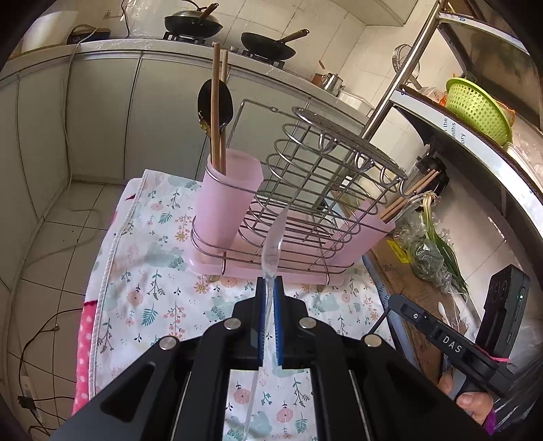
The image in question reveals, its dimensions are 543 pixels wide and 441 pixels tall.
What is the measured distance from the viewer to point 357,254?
312 millimetres

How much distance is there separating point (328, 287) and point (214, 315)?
0.221 metres

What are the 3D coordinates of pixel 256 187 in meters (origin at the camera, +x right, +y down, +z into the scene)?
(-0.013, -0.043, 0.201)

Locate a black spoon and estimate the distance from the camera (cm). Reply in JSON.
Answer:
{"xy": [204, 104], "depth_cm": 15.8}

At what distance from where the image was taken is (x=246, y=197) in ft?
0.689

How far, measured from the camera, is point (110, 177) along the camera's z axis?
33.48 inches

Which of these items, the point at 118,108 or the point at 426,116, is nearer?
the point at 426,116

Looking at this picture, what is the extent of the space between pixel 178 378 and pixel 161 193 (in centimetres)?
35.0

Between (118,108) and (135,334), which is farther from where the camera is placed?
(118,108)

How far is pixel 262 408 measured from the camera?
18.5cm

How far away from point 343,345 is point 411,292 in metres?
0.486

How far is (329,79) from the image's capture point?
0.977 meters

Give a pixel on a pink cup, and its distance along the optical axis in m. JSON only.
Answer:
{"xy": [230, 200], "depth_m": 0.205}

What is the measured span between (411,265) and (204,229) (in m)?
0.570

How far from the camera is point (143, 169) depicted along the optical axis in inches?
34.98

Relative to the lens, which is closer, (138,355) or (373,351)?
(373,351)

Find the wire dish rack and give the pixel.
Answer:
(321,176)

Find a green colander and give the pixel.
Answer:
(475, 104)

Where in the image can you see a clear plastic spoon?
[273, 238]

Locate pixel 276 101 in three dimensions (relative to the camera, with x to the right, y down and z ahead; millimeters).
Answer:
(32, -586, 817)

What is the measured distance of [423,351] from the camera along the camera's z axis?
0.996 feet

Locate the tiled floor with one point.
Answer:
(50,238)

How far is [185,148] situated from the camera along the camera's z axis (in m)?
0.880
